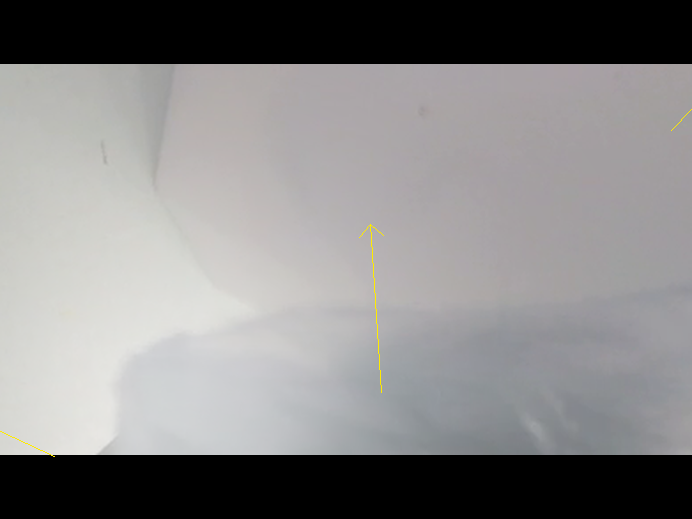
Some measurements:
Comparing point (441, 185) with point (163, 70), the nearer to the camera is point (441, 185).
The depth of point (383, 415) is 12.1 centimetres.
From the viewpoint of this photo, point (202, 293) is 37.6 centimetres away.
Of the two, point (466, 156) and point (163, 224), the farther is point (163, 224).
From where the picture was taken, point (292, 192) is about 24.2 centimetres away.
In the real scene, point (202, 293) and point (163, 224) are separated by 4.1 centimetres, point to point.
